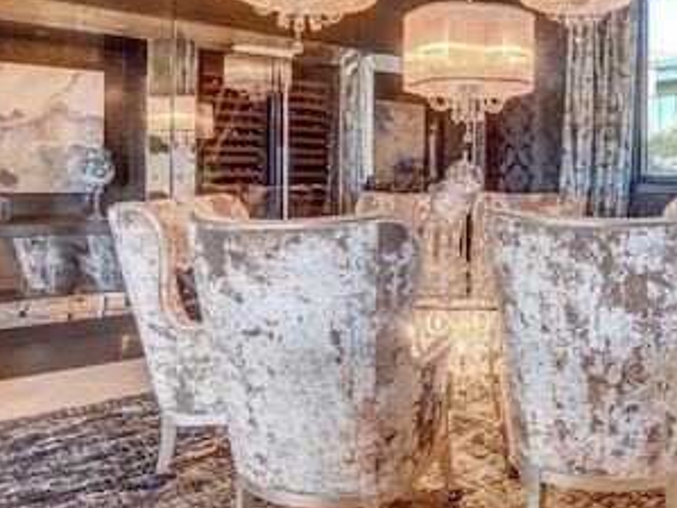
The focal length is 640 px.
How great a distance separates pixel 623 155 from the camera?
471cm

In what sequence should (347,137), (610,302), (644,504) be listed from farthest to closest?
(347,137) → (644,504) → (610,302)

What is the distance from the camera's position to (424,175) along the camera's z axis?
6.11m

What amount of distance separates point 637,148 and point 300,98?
2.72 metres

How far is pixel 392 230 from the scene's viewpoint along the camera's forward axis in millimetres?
1656

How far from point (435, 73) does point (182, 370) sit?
188 cm

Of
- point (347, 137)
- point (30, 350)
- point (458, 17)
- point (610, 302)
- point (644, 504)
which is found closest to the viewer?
point (610, 302)

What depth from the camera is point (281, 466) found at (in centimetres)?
195

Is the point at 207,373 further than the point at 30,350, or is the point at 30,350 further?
the point at 30,350

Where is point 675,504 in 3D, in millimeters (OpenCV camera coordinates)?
(1021, 759, 1864)

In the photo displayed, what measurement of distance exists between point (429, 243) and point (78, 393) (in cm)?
203

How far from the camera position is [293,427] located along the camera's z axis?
74.1 inches

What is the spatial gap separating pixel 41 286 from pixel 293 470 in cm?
313

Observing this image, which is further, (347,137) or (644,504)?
(347,137)

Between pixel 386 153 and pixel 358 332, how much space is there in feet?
14.0

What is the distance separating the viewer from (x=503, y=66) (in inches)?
128

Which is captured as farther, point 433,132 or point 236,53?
point 433,132

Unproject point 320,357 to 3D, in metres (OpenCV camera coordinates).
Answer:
(-0.03, 0.26, 1.77)

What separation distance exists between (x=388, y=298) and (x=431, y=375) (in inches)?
16.2

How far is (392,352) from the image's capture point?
180cm

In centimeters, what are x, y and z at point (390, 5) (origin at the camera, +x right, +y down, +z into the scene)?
(48, -223, 560)

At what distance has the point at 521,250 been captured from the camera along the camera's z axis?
5.76 feet

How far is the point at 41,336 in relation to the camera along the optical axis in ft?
14.5
